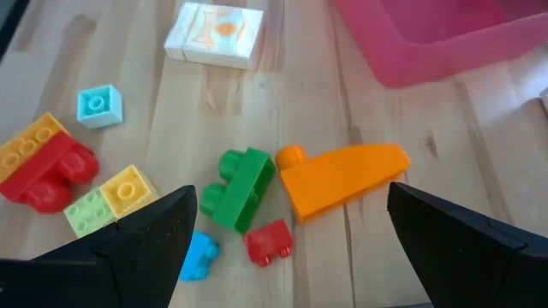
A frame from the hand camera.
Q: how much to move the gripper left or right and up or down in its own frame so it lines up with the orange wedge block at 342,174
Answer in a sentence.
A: It's 4.2 centimetres right and 3.4 centimetres down.
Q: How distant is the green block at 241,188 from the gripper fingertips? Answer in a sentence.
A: Distance is 10.6 centimetres.
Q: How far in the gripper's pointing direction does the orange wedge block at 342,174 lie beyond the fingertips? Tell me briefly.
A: About 9.5 centimetres along the axis.
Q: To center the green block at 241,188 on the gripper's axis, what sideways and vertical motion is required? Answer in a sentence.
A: Move 3.4 centimetres left and 4.3 centimetres down.
